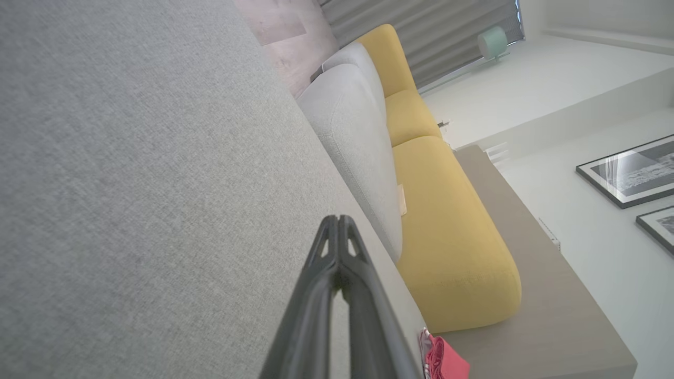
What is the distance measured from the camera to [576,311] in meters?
0.83

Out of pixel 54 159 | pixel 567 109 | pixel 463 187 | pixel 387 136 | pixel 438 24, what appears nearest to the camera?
pixel 54 159

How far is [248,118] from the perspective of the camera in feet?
0.82

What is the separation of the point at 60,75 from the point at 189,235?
0.10 m

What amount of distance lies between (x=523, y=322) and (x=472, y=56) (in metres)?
3.50

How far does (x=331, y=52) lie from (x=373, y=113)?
192.4cm

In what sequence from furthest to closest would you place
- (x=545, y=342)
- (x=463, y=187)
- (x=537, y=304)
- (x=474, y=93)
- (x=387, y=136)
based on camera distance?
1. (x=474, y=93)
2. (x=387, y=136)
3. (x=463, y=187)
4. (x=537, y=304)
5. (x=545, y=342)

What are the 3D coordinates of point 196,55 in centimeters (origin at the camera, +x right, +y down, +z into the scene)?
(-12.0, -12.5, 21.6)

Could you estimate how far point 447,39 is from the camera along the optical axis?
3.18 m

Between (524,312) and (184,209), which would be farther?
(524,312)

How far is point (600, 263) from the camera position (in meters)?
1.13

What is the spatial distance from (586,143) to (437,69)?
2192 mm

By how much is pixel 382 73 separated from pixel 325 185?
2.68 m

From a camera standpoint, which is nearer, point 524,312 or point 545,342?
point 545,342

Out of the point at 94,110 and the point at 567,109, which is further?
the point at 567,109

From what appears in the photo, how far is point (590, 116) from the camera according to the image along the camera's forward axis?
1.70m

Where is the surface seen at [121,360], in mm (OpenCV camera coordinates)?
(-99, 74, 113)

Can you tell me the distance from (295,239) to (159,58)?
0.18 m

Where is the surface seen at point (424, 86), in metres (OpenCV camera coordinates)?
(1.200, -1.567, 3.476)

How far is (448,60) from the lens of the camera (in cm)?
331.8

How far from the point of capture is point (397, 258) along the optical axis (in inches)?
34.91

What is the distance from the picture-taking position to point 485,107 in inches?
87.77

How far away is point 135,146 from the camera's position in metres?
0.14
